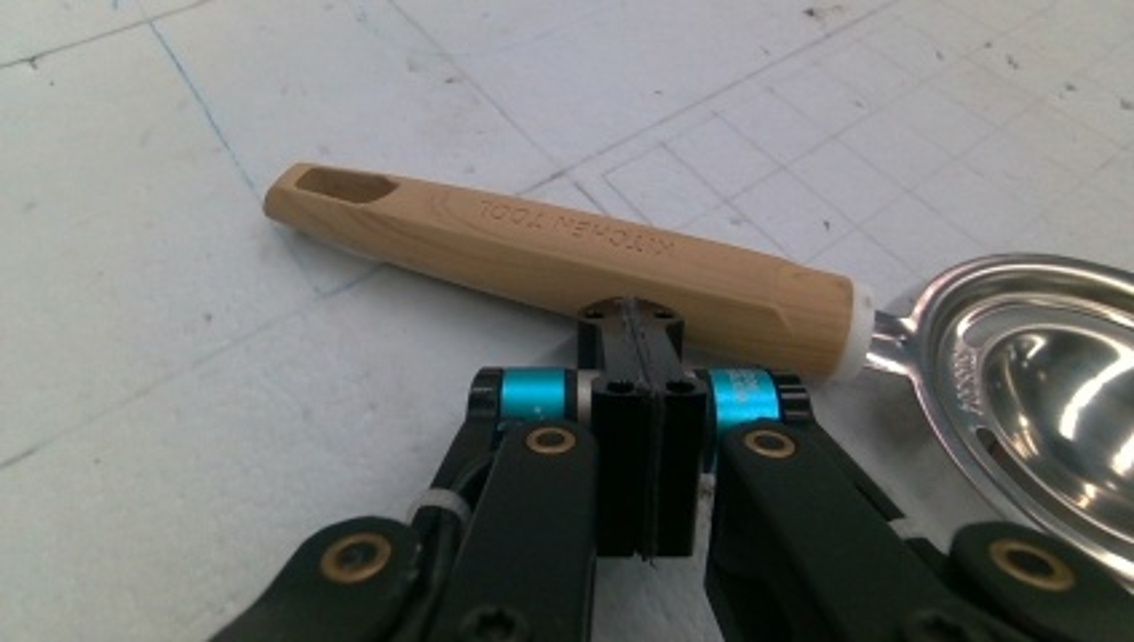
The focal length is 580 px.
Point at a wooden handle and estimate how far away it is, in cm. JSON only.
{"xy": [774, 314], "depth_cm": 9.3}
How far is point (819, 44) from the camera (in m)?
0.174
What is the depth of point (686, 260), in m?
0.097
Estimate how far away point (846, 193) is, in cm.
14.1
